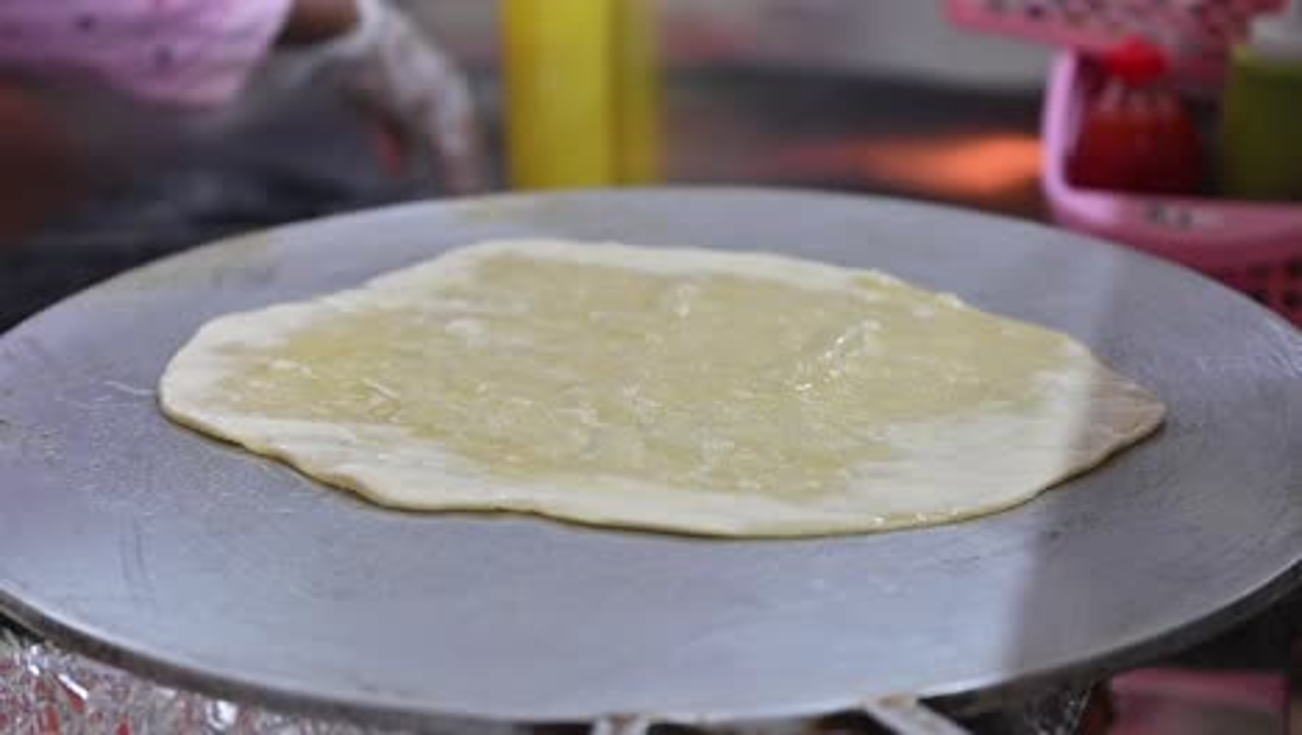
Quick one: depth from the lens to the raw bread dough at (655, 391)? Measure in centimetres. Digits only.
97.2
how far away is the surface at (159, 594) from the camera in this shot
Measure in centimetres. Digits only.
82.1
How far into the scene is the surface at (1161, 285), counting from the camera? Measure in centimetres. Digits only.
105.7
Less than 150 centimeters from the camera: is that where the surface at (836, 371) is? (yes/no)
Yes.
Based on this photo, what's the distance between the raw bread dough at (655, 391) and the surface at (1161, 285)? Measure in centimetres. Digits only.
21.7
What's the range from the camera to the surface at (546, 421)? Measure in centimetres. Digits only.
94.7
